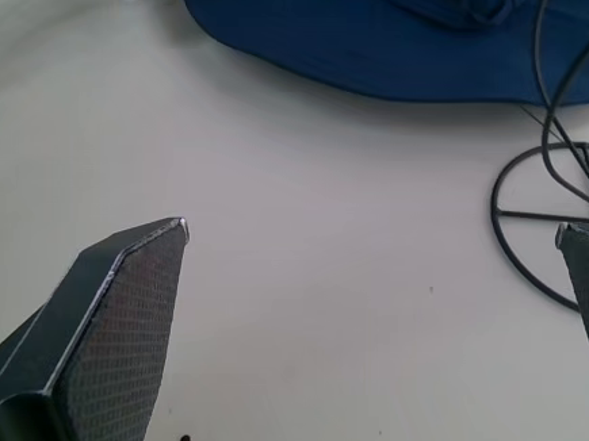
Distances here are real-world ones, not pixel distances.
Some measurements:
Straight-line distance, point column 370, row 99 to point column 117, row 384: 307 millimetres.
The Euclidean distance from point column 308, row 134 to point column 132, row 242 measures 261 millimetres.
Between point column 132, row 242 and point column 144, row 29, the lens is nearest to point column 132, row 242.
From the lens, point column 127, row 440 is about 74 millimetres away.
